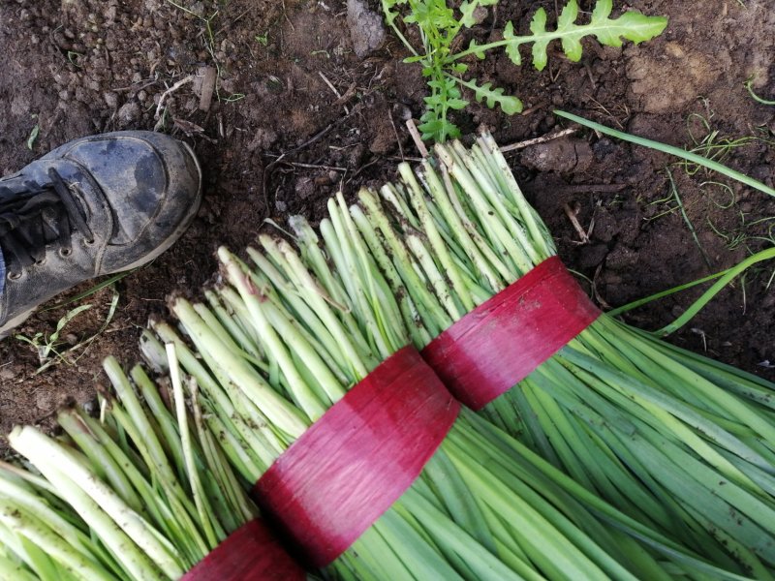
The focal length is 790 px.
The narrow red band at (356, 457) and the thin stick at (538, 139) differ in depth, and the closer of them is the narrow red band.
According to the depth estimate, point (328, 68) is 64.1 cm from the camera.
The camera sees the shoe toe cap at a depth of 61.8 cm.
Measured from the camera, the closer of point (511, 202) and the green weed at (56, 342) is point (511, 202).
